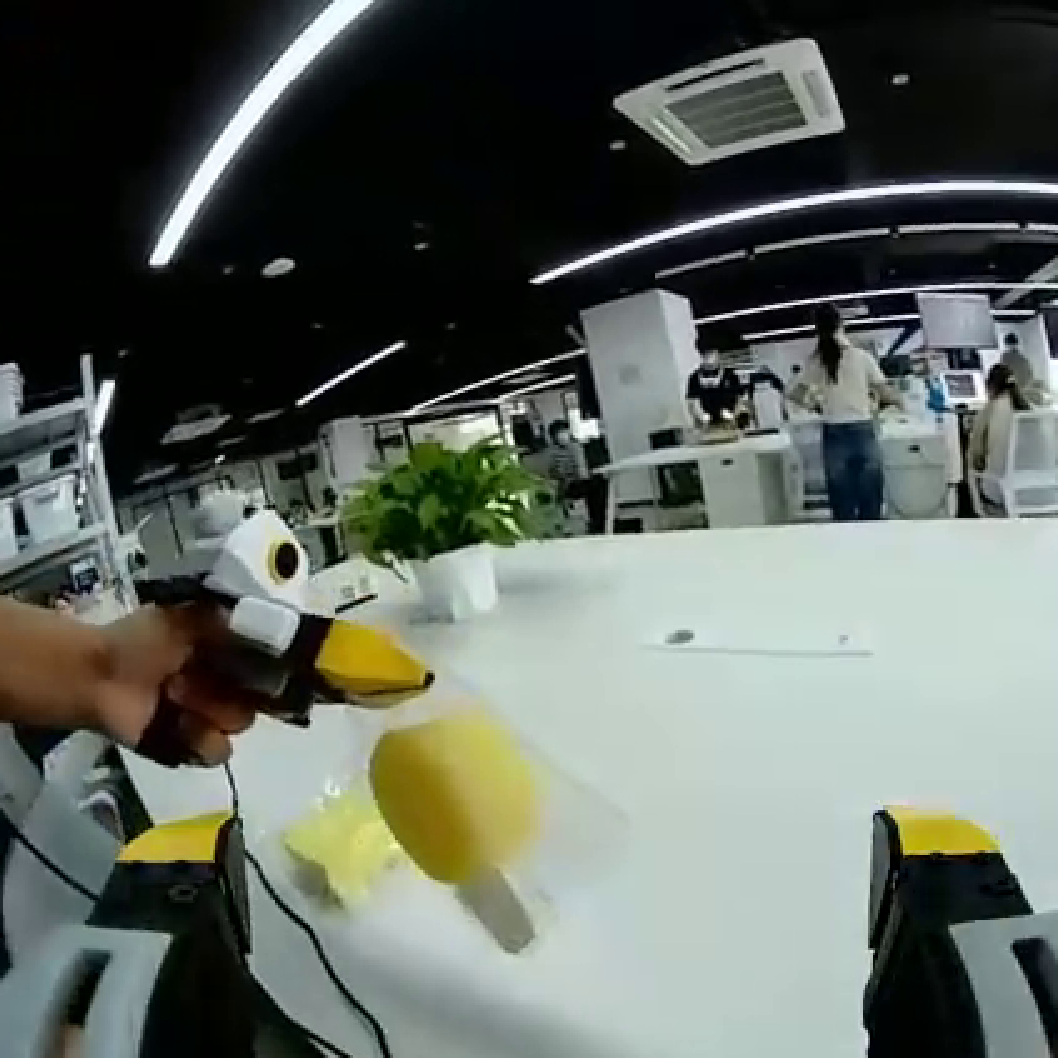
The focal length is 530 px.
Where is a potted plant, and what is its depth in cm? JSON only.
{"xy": [436, 511], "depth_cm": 83.2}
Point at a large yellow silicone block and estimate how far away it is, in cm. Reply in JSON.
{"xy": [451, 776], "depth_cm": 18.9}
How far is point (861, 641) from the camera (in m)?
0.54
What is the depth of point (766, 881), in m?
0.28
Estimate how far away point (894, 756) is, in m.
0.35
